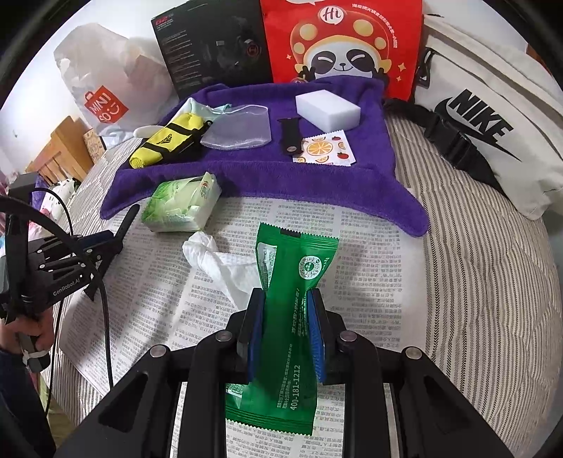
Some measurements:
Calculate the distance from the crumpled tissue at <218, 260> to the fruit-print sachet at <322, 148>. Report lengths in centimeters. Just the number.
16.0
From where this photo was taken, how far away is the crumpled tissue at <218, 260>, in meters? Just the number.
0.155
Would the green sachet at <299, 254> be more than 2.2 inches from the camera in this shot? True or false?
true
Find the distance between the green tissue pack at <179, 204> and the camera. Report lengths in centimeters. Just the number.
16.9
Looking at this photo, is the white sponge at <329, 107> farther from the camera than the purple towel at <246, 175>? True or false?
true
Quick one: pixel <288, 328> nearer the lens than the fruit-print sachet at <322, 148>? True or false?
true
